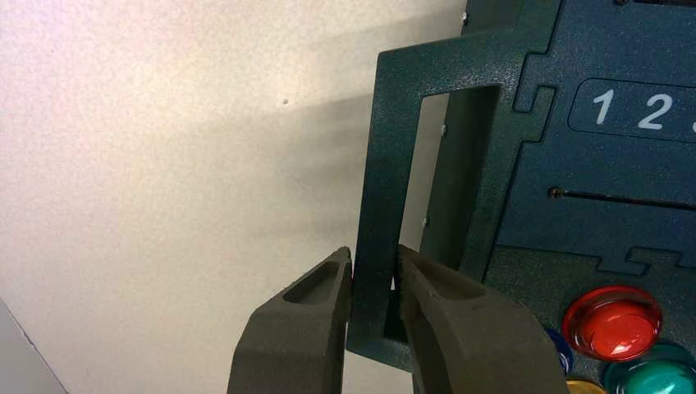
Give me the depth of the spot at pixel <557, 110>.
A. 5.5 cm B. 10.5 cm
Answer:
B
For this image, determine the depth of the spot at pixel <146, 78>.
A. 48.1 cm B. 76.2 cm C. 30.4 cm D. 19.2 cm
Answer:
D
Tell me the distance between the camera and the spot at pixel <640, 307>.
A. 23.5 cm B. 12.4 cm
Answer:
B
How far is the spot at pixel <297, 233> from where the picture was taken?
A. 22.4 cm B. 107.5 cm C. 49.1 cm D. 235.6 cm
Answer:
A
I need to know which is nearer the camera, the spot at pixel <629, 374> or the spot at pixel <56, 320>.
A. the spot at pixel <629, 374> B. the spot at pixel <56, 320>
Answer:
A
